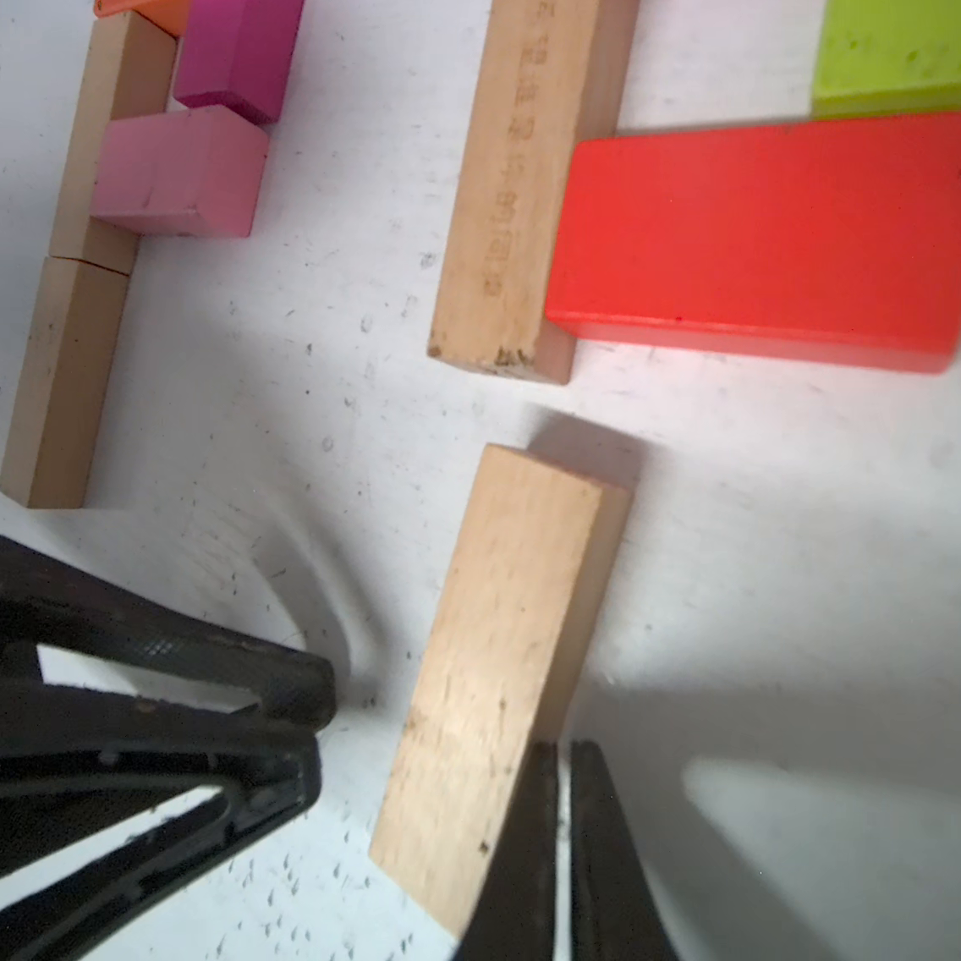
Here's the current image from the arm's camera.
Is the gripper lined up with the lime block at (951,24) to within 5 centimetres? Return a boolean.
false

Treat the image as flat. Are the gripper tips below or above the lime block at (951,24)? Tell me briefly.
In the image, the gripper tips are below the lime block at (951,24).

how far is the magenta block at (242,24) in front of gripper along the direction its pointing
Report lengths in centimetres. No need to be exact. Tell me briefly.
About 11 centimetres along the axis.

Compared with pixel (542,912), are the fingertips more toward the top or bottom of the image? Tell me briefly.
The fingertips are closer to the top edge than pixel (542,912).

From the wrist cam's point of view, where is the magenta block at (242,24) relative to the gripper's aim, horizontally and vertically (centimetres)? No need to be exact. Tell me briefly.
Just 8 centimetres to the left and 11 centimetres up.

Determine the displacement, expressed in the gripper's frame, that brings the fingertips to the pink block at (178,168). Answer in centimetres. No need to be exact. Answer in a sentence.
In the gripper's frame, the offset from the fingertips to the pink block at (178,168) is 11 centimetres to the left, 8 centimetres up and 11 centimetres forward.

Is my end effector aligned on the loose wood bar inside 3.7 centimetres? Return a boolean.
true

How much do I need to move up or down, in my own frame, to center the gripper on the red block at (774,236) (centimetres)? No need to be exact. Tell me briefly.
A correction of 8 centimetres up.

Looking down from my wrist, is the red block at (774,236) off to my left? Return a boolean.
false

